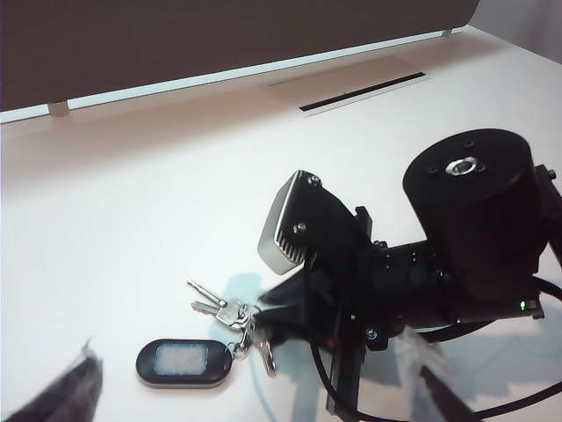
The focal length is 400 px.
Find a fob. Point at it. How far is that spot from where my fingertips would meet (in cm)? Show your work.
Where the fingertips would meet: pixel (249, 372), depth ~ 9.5 cm
Fob: pixel (169, 364), depth ~ 29.2 cm
Forward = object depth - fingertip depth = 29.2 - 9.5 = 19.7 cm
Right of the fingertips ~ -7.8 cm
Down from the fingertips ~ 7.3 cm
Total distance = sqrt(forward**2 + right**2 + down**2) = sqrt(19.7**2 + (-7.8)**2 + 7.3**2) = 22.4 cm
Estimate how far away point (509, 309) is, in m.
0.223
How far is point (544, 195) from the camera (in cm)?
18.8
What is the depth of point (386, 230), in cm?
46.4
